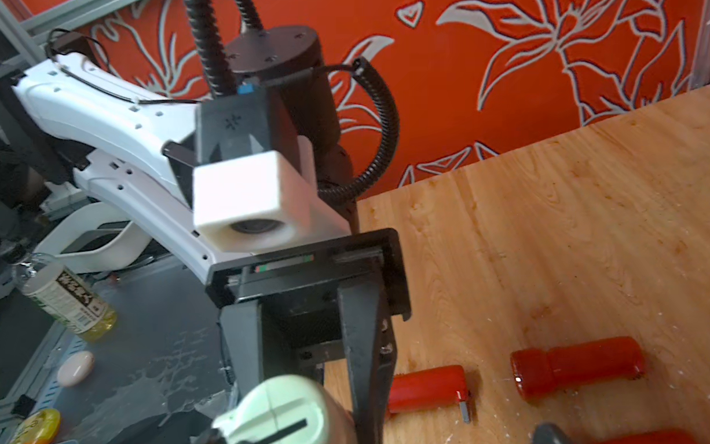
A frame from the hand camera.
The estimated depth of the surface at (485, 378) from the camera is 429 mm.
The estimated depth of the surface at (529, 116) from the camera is 721 mm.
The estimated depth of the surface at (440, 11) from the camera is 614 mm.
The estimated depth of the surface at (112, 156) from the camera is 405 mm.
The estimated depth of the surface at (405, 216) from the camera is 680 mm.
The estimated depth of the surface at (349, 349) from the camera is 169 mm.
